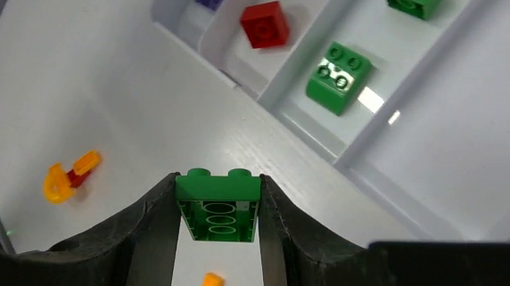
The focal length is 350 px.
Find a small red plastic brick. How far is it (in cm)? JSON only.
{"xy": [263, 20], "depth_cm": 28.9}
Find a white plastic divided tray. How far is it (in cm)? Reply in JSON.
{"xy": [422, 141], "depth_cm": 25.2}
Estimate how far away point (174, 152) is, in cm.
37.6
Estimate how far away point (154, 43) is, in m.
0.400
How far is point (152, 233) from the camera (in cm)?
9.6
